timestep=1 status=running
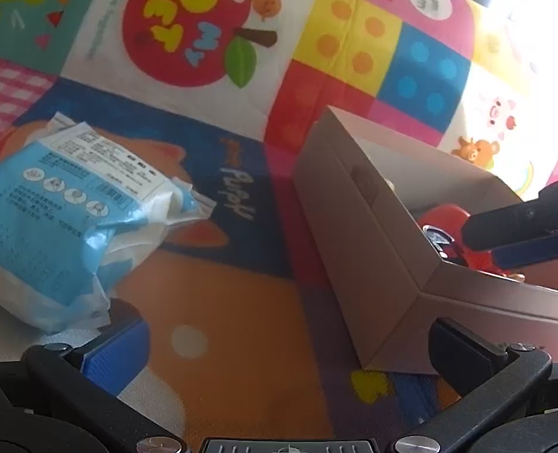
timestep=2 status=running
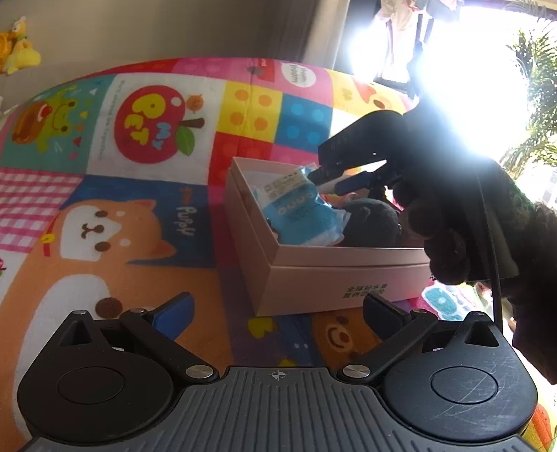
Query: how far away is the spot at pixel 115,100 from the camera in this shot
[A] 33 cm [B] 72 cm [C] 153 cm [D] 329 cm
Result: A
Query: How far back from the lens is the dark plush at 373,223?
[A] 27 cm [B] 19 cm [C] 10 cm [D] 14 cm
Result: A
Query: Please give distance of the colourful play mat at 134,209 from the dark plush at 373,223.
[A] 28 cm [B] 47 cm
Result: A
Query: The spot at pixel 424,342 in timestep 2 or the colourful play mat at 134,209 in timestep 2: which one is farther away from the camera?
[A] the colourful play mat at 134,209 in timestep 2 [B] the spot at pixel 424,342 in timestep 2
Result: A
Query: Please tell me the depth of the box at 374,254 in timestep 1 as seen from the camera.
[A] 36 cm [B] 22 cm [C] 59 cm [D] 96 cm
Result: B
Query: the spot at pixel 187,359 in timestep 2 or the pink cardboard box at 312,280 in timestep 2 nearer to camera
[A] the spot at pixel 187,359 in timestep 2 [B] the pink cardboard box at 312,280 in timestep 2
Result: A
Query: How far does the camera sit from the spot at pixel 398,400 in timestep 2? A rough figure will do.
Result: 5 cm
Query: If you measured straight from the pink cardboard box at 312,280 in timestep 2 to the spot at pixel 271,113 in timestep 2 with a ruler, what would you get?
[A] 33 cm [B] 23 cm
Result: A
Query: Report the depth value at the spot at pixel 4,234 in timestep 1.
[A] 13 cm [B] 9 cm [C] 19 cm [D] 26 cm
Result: A
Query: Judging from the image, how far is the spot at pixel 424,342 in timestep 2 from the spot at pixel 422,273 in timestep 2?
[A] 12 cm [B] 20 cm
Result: B
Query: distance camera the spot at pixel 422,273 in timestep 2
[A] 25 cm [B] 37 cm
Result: A
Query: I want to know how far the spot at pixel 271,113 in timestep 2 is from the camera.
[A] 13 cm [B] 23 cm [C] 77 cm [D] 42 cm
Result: D
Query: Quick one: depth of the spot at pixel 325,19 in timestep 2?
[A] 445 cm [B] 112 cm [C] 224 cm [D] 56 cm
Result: D
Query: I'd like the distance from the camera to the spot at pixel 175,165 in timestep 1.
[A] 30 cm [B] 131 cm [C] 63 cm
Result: A
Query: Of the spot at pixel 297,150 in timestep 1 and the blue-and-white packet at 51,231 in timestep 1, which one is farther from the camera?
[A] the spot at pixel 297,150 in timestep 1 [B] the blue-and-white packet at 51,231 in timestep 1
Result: A
